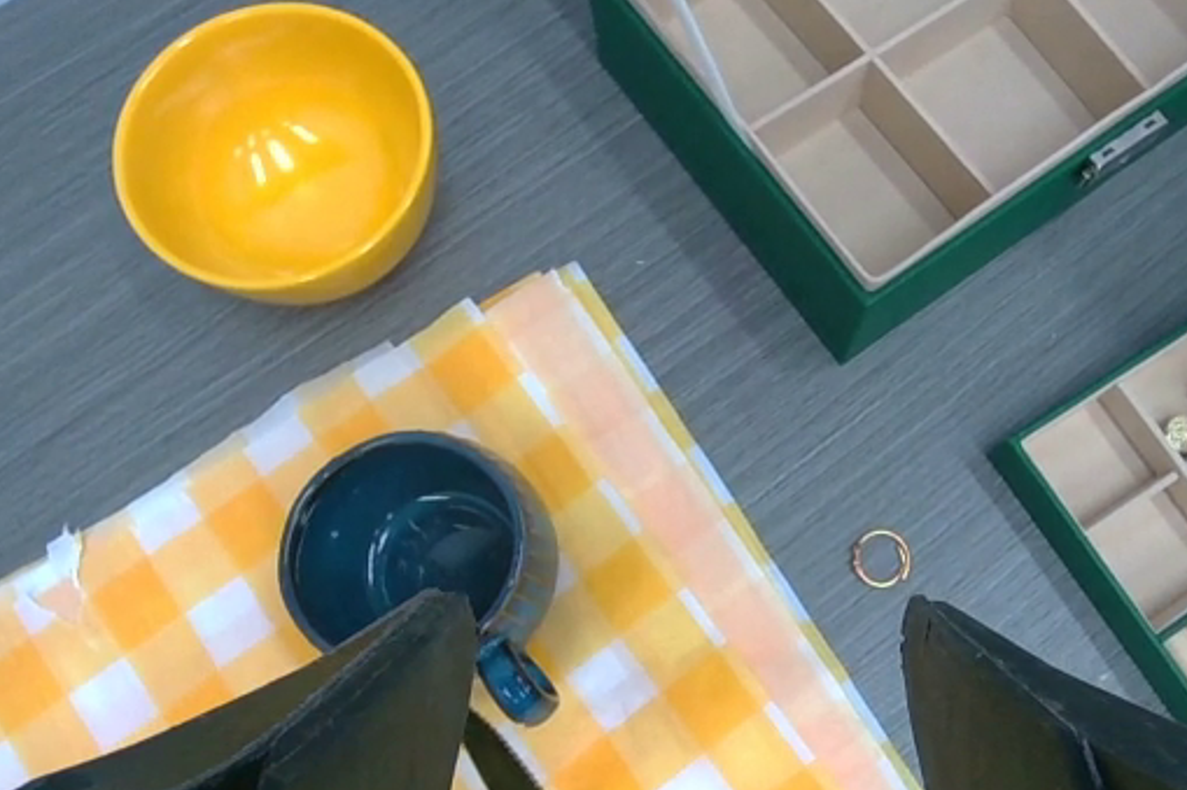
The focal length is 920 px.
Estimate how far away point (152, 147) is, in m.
0.326
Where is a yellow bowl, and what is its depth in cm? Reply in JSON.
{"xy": [276, 131], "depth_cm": 35.4}
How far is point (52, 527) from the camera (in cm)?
34.8
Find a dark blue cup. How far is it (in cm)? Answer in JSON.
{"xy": [411, 511], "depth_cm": 33.9}
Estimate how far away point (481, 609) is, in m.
0.336
